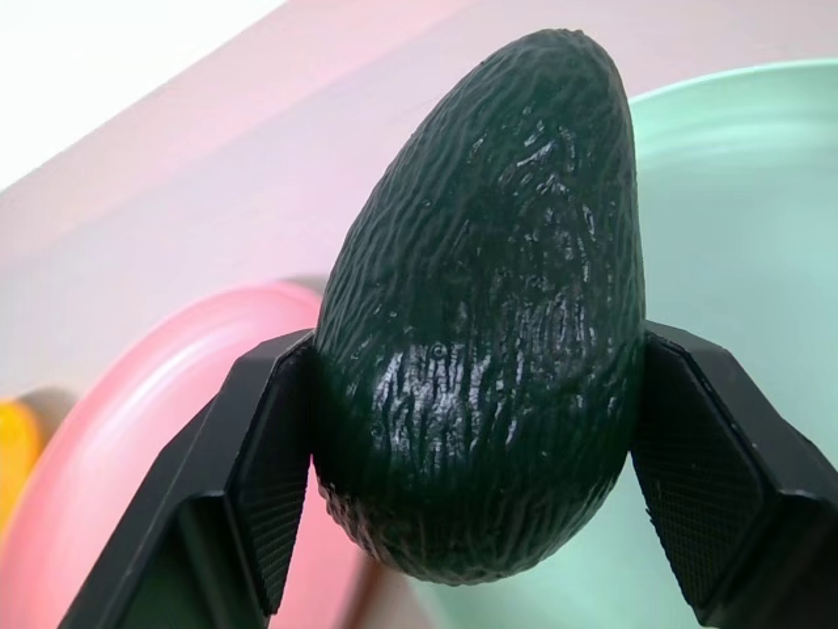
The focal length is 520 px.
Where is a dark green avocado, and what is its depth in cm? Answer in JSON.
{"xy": [478, 337], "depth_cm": 7.1}
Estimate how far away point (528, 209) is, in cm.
7.7
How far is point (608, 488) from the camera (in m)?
0.076
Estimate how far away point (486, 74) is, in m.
0.094
